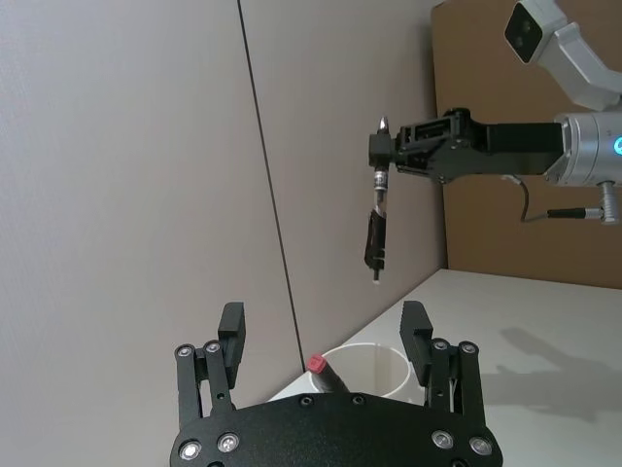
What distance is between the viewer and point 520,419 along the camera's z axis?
0.395 m

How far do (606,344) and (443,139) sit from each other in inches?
16.49

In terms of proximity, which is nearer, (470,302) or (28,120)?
(28,120)

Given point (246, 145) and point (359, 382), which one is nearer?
point (359, 382)

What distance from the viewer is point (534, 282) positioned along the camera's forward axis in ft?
2.295

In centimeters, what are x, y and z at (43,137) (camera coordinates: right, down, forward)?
(-21.3, -7.8, 30.2)

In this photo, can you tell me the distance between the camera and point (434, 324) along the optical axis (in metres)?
0.607

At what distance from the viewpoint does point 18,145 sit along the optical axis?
0.291m

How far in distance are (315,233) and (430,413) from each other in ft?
1.426

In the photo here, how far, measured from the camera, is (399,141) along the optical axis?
0.305 metres

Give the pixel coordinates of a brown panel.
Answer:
(545,223)

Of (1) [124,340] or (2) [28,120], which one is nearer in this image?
(2) [28,120]

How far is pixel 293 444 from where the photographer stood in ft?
0.348

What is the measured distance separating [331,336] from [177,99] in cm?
39.2

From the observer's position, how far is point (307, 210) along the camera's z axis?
53.0 centimetres

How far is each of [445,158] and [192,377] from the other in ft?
0.825

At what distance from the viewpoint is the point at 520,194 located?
0.683m

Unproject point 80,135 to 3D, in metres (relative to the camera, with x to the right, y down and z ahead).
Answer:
(-0.195, -0.084, 0.321)
